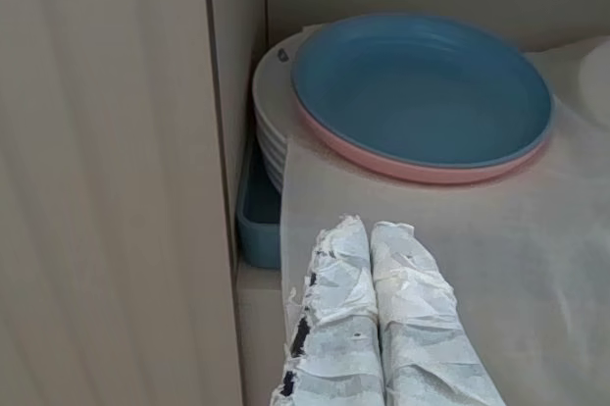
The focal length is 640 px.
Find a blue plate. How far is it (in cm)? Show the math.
Location: (416, 86)
Edges: (294, 69), (551, 112)
Size in the image = √((551 - 294)² + (112 - 69)²) = 261 px
Real size ≈ 19.5 cm
Depth = focal length · real size / size in the image = 640 · 19.5 / 261 = 47.8 cm
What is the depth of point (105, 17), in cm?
29.3
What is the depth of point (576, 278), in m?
0.44
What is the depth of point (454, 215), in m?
0.43
